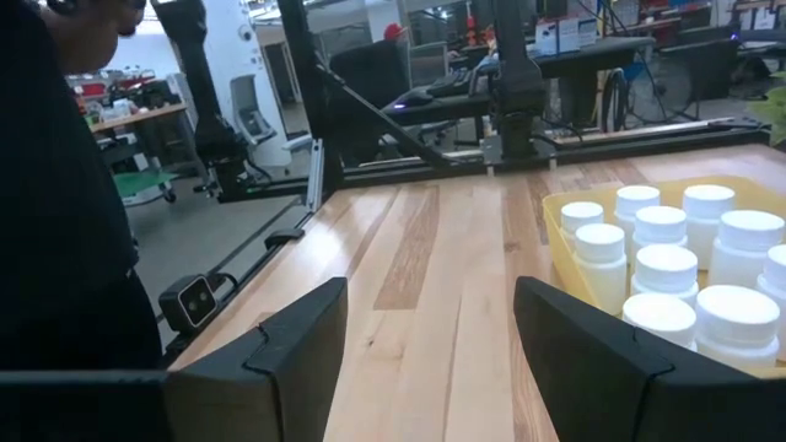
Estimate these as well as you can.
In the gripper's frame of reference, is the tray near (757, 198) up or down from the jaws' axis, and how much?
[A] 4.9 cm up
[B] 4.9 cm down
[B] 4.9 cm down
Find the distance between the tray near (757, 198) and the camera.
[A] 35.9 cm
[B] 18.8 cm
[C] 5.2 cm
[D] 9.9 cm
[A] 35.9 cm
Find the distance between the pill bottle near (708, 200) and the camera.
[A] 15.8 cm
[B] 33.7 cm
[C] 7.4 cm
[B] 33.7 cm
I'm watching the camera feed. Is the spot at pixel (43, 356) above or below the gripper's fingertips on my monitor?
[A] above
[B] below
[B] below
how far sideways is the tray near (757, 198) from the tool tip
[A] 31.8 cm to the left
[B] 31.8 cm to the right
[B] 31.8 cm to the right
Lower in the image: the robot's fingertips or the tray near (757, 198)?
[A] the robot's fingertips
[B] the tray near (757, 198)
[A] the robot's fingertips
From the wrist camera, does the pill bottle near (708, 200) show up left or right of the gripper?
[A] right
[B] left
[A] right
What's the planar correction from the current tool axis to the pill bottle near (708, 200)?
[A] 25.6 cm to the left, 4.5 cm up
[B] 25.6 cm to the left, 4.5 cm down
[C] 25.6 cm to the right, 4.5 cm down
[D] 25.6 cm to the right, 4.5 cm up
[C] 25.6 cm to the right, 4.5 cm down
